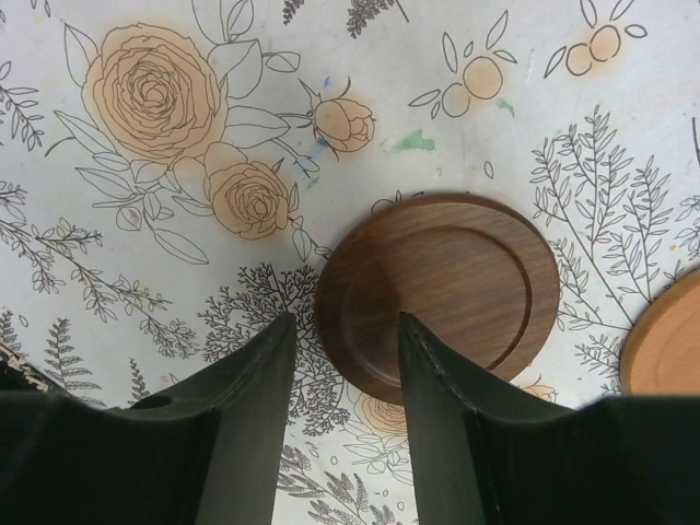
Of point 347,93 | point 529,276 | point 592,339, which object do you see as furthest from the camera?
point 592,339

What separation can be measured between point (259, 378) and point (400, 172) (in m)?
0.08

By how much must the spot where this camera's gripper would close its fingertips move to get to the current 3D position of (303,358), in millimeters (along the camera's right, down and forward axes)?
(-17, 17, 23)

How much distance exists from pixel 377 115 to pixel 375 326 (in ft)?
0.24

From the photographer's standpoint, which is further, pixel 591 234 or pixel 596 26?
pixel 591 234

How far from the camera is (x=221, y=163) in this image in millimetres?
137

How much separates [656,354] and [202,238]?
0.18 m

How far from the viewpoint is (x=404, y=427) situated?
0.19 m

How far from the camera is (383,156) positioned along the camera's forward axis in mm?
138

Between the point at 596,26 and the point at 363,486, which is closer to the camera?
the point at 596,26

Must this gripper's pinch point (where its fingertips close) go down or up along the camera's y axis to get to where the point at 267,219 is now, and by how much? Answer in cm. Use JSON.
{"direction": "up", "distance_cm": 3.5}

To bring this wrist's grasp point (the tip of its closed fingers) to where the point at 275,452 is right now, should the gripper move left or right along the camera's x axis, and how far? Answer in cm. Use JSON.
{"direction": "left", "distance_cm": 1.8}

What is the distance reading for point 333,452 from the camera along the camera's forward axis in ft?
0.64

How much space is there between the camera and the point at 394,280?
0.15m

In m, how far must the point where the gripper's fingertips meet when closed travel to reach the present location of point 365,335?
0.02

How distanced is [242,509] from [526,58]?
13.8 centimetres

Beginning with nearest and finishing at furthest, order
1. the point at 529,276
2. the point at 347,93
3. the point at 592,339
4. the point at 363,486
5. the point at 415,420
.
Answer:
the point at 415,420, the point at 347,93, the point at 529,276, the point at 592,339, the point at 363,486

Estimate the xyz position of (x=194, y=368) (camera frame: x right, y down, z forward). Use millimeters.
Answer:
(-63, 41, 172)

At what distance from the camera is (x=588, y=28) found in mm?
124

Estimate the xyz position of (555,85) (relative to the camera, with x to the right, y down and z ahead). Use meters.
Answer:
(0.063, -0.056, 0.130)

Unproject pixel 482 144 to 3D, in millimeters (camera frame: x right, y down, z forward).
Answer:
(43, -39, 138)

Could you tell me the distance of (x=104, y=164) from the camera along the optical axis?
13.6 cm

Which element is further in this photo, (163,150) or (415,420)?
(163,150)

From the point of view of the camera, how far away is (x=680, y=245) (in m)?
0.16

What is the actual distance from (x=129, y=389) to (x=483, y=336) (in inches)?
5.70

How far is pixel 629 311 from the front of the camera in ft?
0.55

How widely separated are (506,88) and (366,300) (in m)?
0.08
